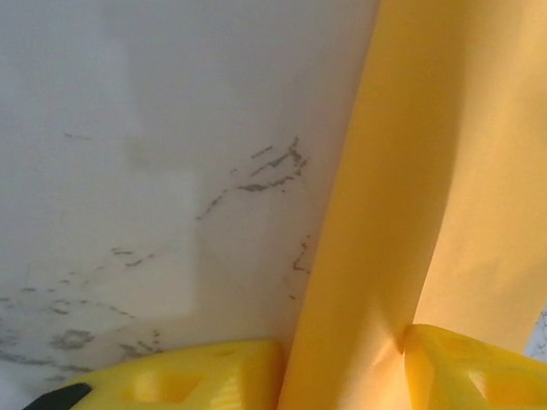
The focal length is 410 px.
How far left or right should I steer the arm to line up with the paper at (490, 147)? 3.4 cm to the right
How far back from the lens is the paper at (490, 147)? 9.0 cm
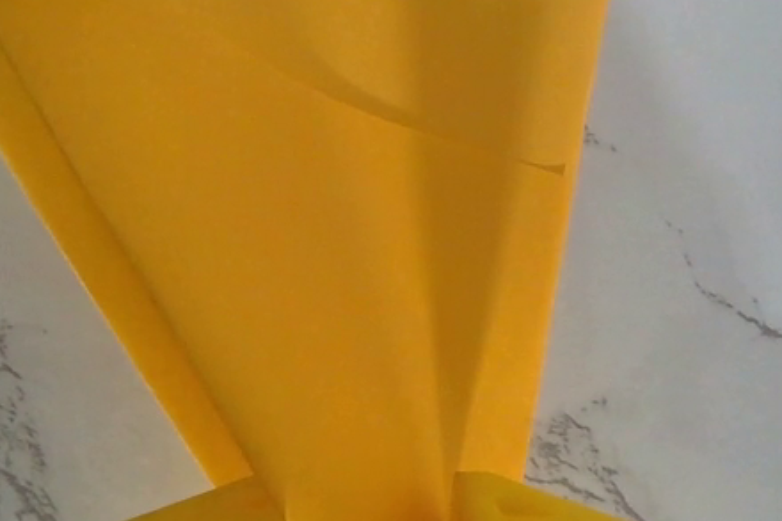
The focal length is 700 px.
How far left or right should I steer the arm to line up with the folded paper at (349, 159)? 0.6 cm to the left
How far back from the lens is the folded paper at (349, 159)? 9.9 cm
